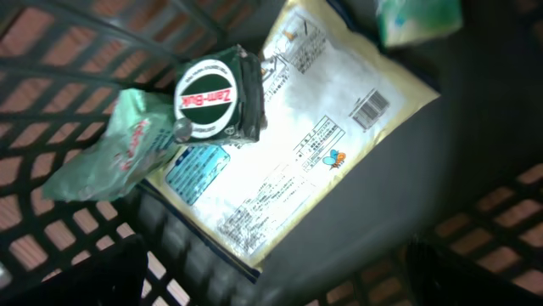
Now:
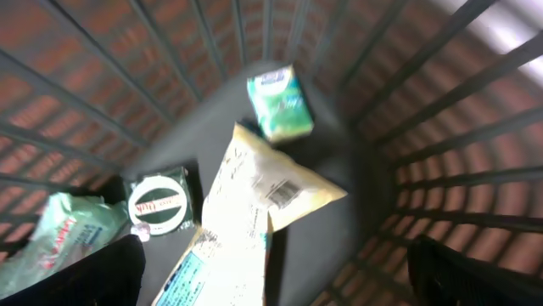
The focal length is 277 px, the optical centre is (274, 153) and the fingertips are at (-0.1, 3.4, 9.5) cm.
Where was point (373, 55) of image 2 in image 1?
out of view
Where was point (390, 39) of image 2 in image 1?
out of view
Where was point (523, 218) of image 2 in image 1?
out of view
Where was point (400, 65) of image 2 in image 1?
out of view
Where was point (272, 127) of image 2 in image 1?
[400, 20]
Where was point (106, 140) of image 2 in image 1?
[174, 24]
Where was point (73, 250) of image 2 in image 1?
[148, 154]
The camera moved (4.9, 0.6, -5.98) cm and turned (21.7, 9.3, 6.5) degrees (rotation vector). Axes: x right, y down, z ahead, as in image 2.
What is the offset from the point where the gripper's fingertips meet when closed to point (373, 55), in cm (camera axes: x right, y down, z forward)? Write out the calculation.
In image 1: out of view, so can't triangulate
Estimated depth ≈ 21.8 cm
Right of the camera = (x - centre x) * depth / focal length = (373 - 274) * 21.8 / 277 = 7.8 cm
Down from the camera = (y - centre y) * depth / focal length = (55 - 153) * 21.8 / 277 = -7.7 cm
Offset = (right, down, depth) - fingertips = (7.8, -7.7, 21.8) - (-0.1, 3.4, 9.5) = (7.9, -11.1, 12.3) cm
Between the fingers? no
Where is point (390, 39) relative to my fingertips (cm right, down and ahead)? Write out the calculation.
In image 1: out of view, so can't triangulate
Estimated depth ≈ 19.5 cm
Right of the camera ≈ 8.3 cm
Down from the camera ≈ -8.1 cm
Offset = (right, down, depth) - fingertips = (8.3, -8.1, 19.5) - (-0.1, 3.4, 9.5) = (8.4, -11.5, 10.0) cm
Between the fingers? no
